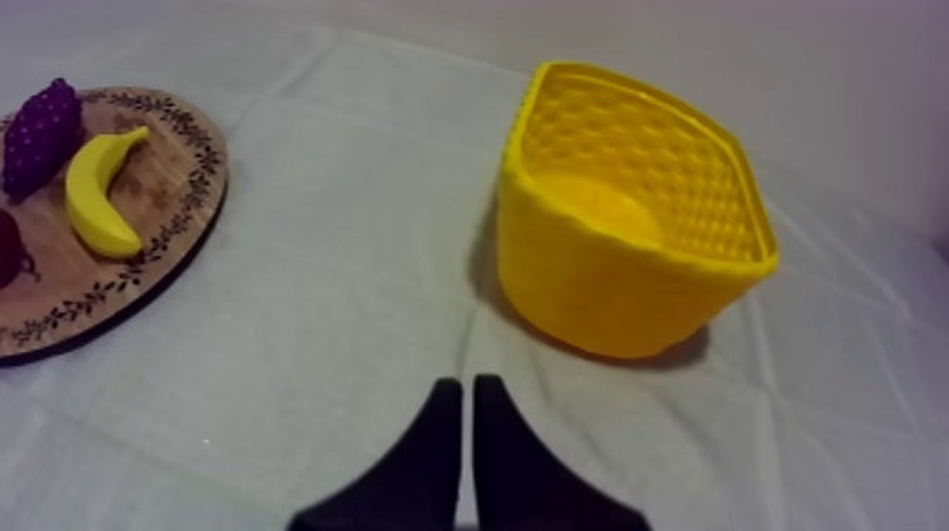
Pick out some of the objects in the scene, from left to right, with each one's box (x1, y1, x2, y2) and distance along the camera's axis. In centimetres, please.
round wooden plate: [0, 88, 227, 364], 35.2 cm
purple grape bunch: [3, 79, 83, 202], 31.6 cm
yellow banana: [66, 126, 148, 258], 30.6 cm
yellow basket: [499, 62, 778, 359], 46.5 cm

